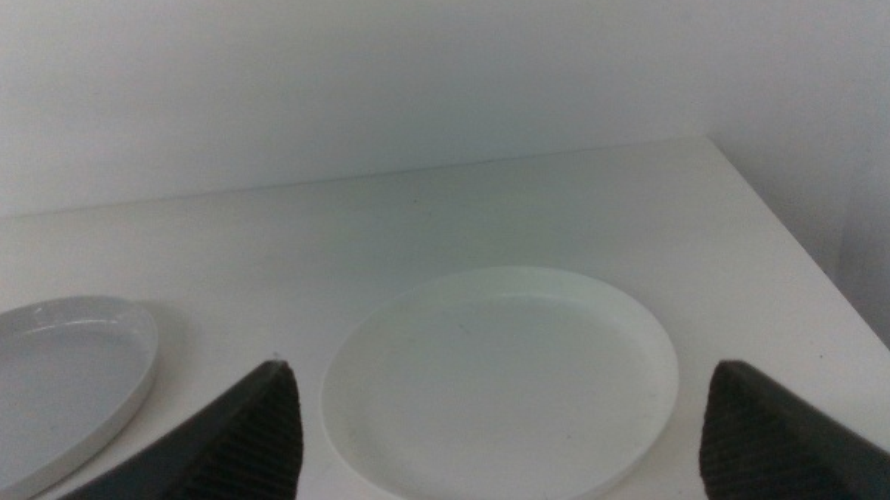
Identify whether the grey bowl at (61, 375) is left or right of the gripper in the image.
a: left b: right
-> a
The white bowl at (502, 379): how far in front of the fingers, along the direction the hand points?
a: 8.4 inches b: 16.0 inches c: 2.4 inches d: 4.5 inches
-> a
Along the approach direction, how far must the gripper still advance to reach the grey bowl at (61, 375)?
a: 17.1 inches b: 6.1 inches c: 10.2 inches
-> c
